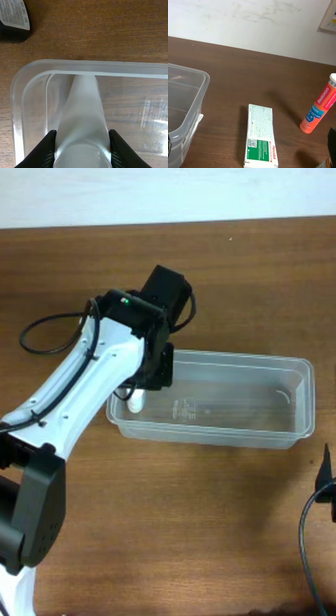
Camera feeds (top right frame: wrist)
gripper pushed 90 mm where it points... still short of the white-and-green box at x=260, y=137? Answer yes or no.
Yes.
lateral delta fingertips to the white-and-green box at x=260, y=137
Best guess: 2.9 cm to the right.
